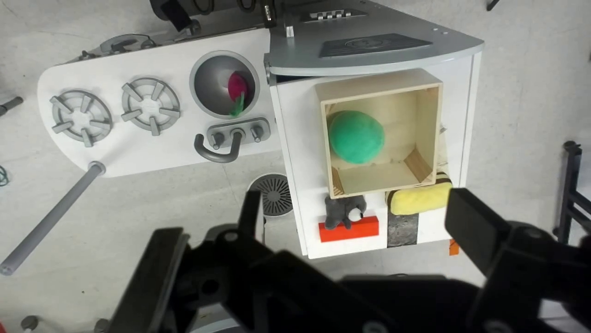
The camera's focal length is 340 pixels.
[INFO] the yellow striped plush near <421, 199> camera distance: 17.7 inches
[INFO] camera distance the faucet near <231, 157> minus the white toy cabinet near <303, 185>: 9.4 inches
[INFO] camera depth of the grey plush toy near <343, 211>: 19.1 inches
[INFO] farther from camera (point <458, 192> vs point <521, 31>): Point <521, 31>
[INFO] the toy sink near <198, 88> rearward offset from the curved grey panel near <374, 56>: 16.2 inches
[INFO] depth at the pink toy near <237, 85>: 31.5 inches
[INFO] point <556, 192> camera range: 59.4 inches
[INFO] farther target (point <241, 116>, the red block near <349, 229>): Point <241, 116>
